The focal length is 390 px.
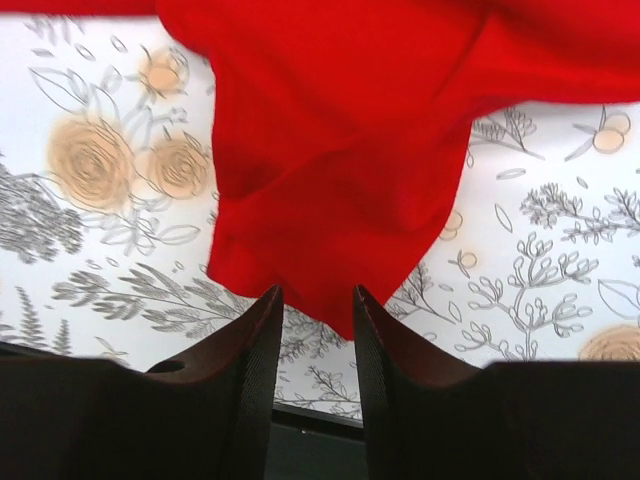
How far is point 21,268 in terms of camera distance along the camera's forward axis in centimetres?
19.9

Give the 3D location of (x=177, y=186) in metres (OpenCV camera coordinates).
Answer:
(-0.064, -0.026, 0.175)

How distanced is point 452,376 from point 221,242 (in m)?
0.127

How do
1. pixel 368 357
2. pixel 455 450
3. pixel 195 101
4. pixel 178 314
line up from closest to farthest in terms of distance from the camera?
pixel 455 450, pixel 368 357, pixel 195 101, pixel 178 314

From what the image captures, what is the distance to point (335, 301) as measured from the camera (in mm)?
176

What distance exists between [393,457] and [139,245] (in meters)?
0.159

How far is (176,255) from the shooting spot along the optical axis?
187 millimetres

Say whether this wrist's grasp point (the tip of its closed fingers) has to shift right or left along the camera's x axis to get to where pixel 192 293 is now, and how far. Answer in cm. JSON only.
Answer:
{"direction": "left", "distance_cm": 6.1}

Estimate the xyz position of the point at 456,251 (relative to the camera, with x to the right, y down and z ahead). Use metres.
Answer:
(0.059, 0.003, 0.171)

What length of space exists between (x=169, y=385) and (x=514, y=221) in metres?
0.159

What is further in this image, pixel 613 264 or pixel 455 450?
pixel 613 264

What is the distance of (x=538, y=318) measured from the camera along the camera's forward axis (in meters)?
0.177

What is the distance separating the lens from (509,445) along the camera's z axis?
0.111 feet

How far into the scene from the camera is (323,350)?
195 millimetres

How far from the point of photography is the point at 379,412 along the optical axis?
8.3cm

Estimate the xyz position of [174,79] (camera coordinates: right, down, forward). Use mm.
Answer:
(-60, -68, 161)

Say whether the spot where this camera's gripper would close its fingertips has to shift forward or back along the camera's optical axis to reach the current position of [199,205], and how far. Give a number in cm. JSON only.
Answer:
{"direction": "forward", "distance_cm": 2.8}

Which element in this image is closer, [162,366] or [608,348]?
[162,366]

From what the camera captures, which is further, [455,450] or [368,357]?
[368,357]

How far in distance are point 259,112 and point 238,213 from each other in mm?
40

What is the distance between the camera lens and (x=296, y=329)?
0.193 m

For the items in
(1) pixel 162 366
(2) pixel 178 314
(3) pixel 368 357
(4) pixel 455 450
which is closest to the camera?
(4) pixel 455 450

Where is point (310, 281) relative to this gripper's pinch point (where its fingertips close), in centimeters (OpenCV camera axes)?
(-0.3, -0.3, 2.3)

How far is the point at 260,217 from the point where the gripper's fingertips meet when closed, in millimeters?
39

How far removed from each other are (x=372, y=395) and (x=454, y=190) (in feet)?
0.314

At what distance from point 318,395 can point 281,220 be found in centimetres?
10.0

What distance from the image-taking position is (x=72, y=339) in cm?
21.0
